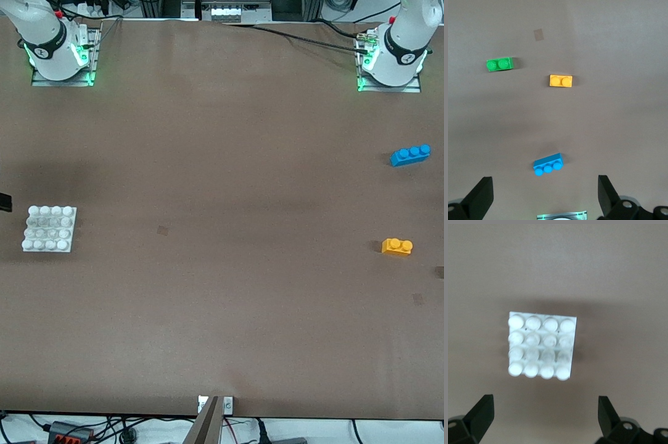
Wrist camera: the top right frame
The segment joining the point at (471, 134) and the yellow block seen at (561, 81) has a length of 0.346 metres.
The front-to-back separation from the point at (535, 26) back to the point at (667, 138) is 0.105 metres.
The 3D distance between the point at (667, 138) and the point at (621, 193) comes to 0.264 metres.
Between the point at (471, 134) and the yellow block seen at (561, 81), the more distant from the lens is the point at (471, 134).
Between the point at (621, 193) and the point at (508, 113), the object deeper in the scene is the point at (621, 193).
